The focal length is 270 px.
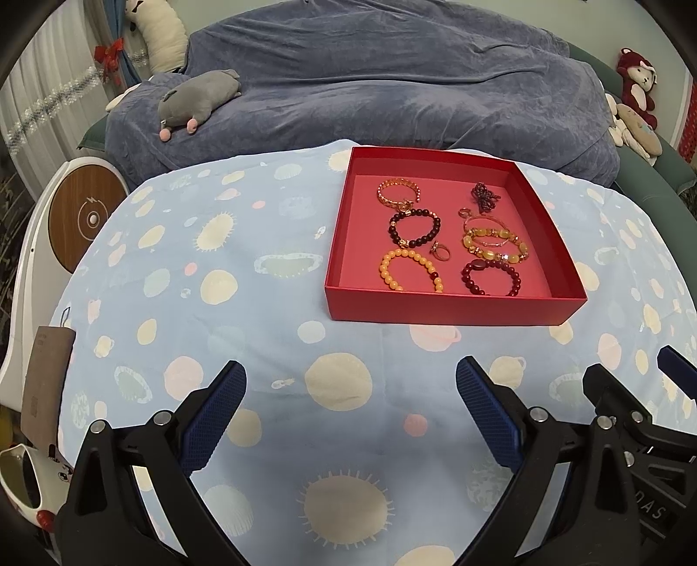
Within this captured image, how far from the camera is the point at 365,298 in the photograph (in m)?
0.203

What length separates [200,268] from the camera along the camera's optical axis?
0.284 m

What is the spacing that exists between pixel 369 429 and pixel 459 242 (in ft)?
0.712

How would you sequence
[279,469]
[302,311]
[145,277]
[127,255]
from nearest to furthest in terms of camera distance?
[279,469] < [302,311] < [145,277] < [127,255]

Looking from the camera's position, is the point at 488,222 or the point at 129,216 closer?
the point at 488,222

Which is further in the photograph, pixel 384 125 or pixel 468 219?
pixel 384 125

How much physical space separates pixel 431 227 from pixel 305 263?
0.150m

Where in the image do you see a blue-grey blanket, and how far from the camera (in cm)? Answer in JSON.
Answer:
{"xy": [392, 87], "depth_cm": 78.9}

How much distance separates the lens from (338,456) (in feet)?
0.555

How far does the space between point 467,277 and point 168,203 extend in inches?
18.90

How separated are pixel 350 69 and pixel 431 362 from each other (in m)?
1.196

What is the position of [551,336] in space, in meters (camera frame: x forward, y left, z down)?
(0.208, -0.201, 0.053)

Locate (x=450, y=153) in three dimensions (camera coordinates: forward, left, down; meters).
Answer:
(0.322, -0.140, -0.179)

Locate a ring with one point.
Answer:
(440,251)

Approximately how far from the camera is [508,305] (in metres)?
0.190

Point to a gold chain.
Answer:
[399,191]

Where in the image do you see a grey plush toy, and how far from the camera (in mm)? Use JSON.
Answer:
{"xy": [198, 98], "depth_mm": 710}

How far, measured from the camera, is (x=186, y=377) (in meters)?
0.207

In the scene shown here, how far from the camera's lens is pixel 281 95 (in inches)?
34.02

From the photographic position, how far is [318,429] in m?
0.182

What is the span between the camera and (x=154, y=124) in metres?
0.728

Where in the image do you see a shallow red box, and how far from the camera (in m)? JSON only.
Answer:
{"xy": [453, 310], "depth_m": 0.204}
